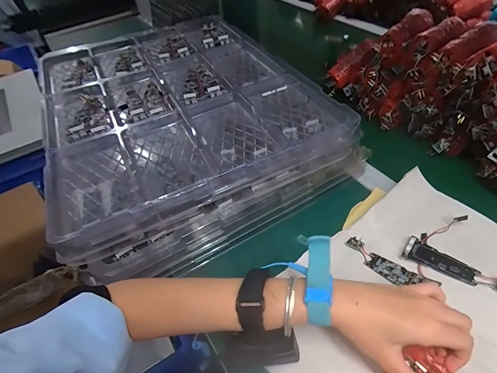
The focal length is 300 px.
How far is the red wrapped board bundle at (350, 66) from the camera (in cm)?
60.3
